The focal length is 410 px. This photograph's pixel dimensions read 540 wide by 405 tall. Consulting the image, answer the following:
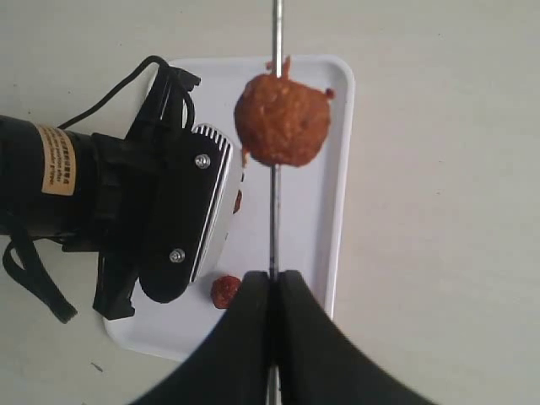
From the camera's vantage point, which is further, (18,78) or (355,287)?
(18,78)

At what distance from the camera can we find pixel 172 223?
0.606 ft

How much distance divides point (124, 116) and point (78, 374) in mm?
238

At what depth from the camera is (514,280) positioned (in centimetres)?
27.7

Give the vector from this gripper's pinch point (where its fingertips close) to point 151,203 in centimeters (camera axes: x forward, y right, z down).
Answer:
(7.4, -5.6, -2.5)

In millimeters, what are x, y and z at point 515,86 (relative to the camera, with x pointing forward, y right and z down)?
(303, 179, -72)

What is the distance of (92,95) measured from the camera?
429 millimetres

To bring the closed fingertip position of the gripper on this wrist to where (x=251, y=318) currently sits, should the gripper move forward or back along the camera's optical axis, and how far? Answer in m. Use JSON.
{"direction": "back", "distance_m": 0.031}

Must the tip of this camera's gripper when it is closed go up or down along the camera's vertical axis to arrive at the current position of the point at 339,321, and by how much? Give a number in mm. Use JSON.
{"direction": "down", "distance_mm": 66}

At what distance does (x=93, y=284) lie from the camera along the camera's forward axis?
0.380 meters

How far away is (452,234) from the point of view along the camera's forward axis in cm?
29.5

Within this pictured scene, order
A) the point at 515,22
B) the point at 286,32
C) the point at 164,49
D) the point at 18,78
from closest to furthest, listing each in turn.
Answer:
1. the point at 515,22
2. the point at 286,32
3. the point at 164,49
4. the point at 18,78

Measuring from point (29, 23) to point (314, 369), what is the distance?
54.8 centimetres

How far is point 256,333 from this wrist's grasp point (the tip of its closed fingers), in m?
0.037

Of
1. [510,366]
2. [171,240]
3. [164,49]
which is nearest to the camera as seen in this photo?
[171,240]

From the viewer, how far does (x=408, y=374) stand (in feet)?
0.936

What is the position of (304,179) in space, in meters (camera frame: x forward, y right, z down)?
(0.337, 0.029, -0.005)

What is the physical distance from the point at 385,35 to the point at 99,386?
379mm

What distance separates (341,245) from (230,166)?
163 mm

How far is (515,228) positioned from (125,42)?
0.390 meters

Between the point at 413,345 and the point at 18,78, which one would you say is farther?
the point at 18,78

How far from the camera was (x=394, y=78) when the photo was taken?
13.12 inches

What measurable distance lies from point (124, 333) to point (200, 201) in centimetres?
23.3

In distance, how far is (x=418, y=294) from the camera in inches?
11.57

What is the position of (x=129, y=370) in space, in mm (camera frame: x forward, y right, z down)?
(351, -116, 155)

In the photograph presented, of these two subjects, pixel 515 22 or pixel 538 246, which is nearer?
pixel 538 246

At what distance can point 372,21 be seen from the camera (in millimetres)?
350
